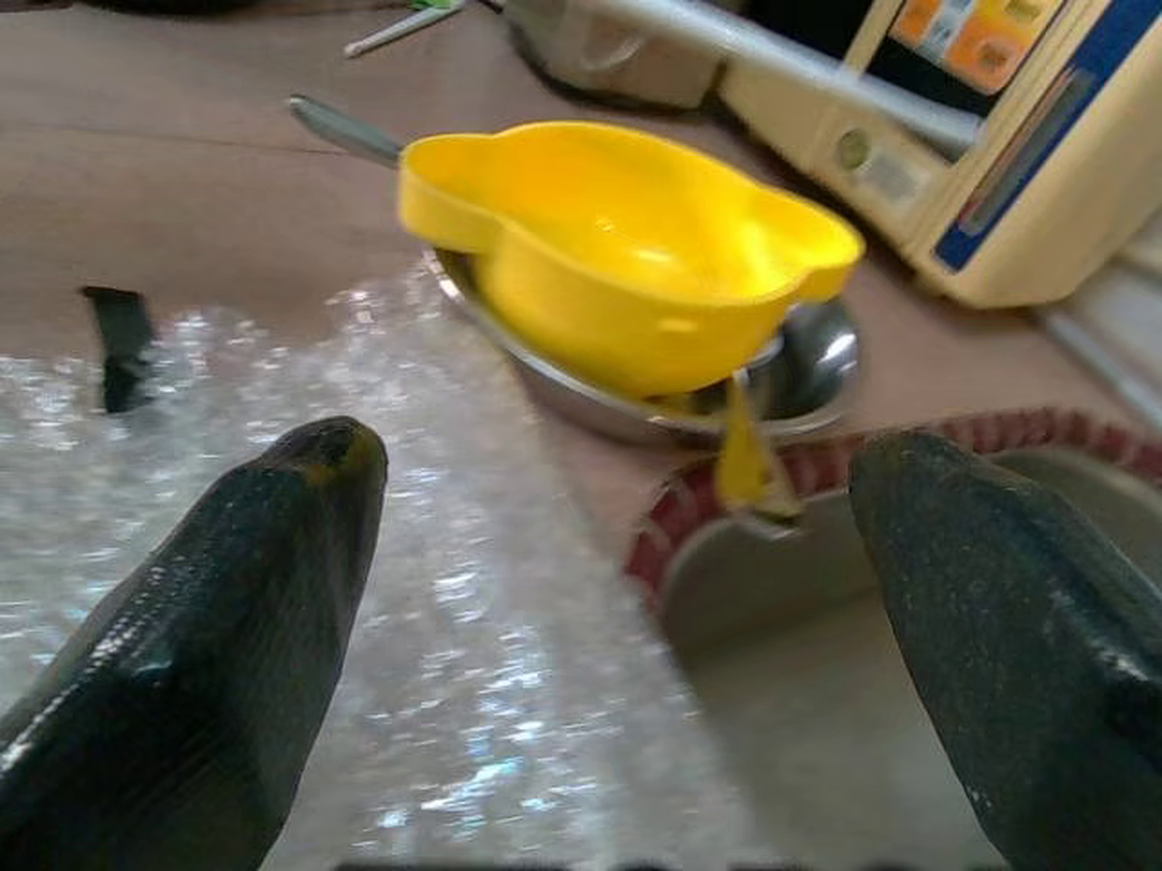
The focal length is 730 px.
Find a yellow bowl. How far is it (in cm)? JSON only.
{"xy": [640, 262], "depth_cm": 26.7}
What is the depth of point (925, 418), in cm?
29.1
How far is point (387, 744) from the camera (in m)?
0.109
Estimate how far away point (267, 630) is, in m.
0.063
